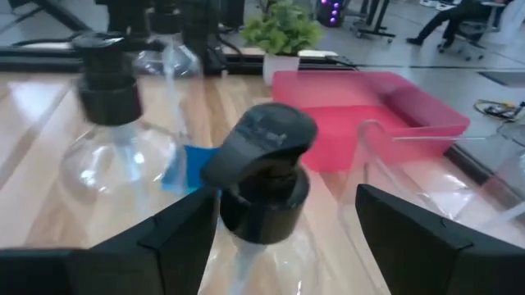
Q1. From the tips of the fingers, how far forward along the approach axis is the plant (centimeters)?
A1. 42.4 centimeters

